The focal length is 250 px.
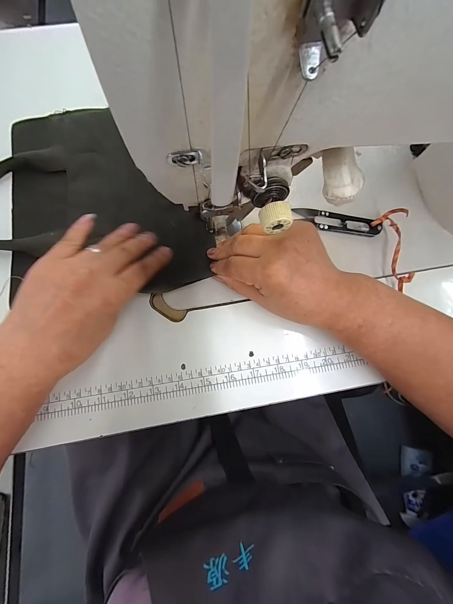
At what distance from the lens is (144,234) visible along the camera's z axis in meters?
0.264

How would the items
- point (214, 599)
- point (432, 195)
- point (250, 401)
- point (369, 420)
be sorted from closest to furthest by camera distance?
point (214, 599) < point (250, 401) < point (432, 195) < point (369, 420)

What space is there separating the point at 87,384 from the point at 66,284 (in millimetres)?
111

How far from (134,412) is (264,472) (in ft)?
0.649

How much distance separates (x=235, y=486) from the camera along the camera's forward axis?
31.9cm

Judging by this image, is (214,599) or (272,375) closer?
(214,599)

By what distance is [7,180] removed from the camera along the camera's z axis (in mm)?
287

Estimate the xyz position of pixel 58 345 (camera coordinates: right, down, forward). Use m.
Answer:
(-0.127, 0.033, 0.189)

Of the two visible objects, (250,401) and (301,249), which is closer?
(301,249)

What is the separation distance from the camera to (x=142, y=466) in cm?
32.9

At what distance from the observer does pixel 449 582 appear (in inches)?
7.17

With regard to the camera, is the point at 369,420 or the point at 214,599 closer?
the point at 214,599

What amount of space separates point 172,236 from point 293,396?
0.691 feet

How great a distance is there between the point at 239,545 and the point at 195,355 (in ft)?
0.504

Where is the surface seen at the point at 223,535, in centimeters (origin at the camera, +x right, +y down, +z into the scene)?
(-0.2, 19.0, 20.4)

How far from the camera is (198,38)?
0.275ft

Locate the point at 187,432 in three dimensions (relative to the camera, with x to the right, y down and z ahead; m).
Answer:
(-0.059, 0.201, 0.384)

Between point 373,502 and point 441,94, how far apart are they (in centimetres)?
46.7

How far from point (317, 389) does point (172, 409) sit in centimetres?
14.5

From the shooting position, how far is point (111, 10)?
0.076 meters

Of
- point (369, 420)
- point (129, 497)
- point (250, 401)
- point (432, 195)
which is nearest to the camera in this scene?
point (250, 401)

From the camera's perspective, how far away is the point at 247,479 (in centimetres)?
32.9

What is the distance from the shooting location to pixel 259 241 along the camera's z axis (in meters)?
0.217
